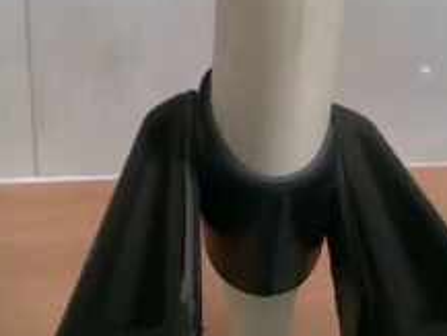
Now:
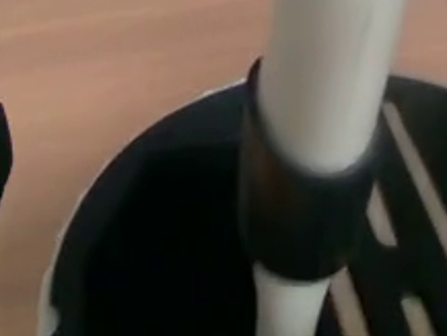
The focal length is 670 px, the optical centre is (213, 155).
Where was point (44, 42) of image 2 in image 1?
[14, 253]
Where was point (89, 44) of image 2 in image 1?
[54, 260]
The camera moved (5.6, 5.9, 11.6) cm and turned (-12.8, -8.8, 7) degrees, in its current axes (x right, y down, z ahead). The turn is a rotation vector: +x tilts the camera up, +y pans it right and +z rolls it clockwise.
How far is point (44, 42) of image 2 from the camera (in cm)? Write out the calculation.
Same point in image 1: (14, 253)
Lens distortion: small
Corrected for the turn = (14, 253) rotated by (12.8, 8.8, -7) degrees = (127, 118)
Disparity in x = 127 − 44 = 83 px
Pixels from centre = 127 − 213 = -86 px
Depth = (focal length × move right − pixels from centre × move ahead) ÷ disparity = (670 × 5.6 − (-86) × 11.6) ÷ 83 = (3752 − (-997.6)) ÷ 83 = 4749.6 ÷ 83 = 57.2 cm
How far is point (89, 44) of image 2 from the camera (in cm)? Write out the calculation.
Same point in image 1: (54, 260)
Lens distortion: small
Corrected for the turn = (54, 260) rotated by (12.8, 8.8, -7) degrees = (165, 121)
Disparity in y = 121 − 44 = 77 px
Pixels from centre = 121 − 155 = -34 px
Depth = (focal length × move down − pixels from centre × move ahead) ÷ disparity = (670 × 5.9 − (-34) × 11.6) ÷ 77 = (3953 − (-394.4)) ÷ 77 = 4347.4 ÷ 77 = 56.5 cm
